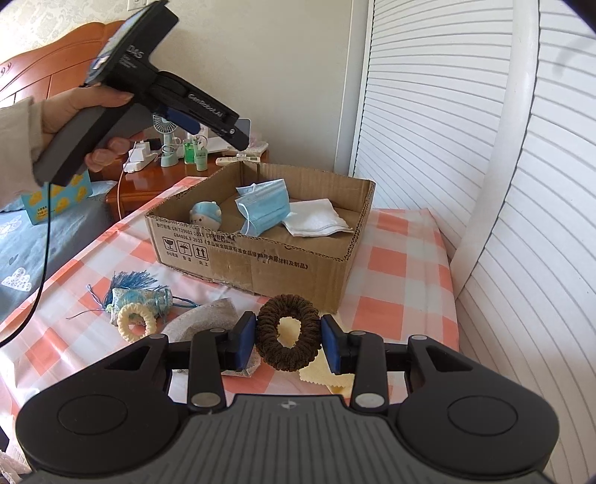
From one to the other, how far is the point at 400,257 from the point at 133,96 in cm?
38.4

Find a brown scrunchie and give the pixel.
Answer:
(289,343)

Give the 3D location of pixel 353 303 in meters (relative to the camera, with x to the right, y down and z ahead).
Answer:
(0.076, 0.055, 0.315)

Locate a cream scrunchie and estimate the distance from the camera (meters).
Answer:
(136, 324), 0.266 meters

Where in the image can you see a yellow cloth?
(328, 376)

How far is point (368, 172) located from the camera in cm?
87.7

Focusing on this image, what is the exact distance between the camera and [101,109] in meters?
0.16

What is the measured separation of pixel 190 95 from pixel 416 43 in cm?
60.5

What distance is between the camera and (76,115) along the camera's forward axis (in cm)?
15.4

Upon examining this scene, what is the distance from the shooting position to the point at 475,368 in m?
0.06

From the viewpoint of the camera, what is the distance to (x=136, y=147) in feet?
2.58

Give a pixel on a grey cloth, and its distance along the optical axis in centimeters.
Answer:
(212, 317), 24.2 centimeters

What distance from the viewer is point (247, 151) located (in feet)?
2.82

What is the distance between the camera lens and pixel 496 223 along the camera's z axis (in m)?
0.29

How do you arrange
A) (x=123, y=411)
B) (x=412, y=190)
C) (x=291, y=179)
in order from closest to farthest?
(x=123, y=411) → (x=291, y=179) → (x=412, y=190)

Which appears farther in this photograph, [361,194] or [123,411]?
[361,194]

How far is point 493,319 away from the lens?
11.54 inches

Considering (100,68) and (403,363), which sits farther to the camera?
(100,68)

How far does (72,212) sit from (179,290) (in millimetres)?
602

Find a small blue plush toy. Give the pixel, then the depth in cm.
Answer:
[207, 216], 35.9 cm

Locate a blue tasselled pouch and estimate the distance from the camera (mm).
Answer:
(145,294), 278 mm

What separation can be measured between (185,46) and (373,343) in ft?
3.63

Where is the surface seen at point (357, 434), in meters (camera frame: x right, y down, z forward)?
(0.014, 0.036, 0.046)
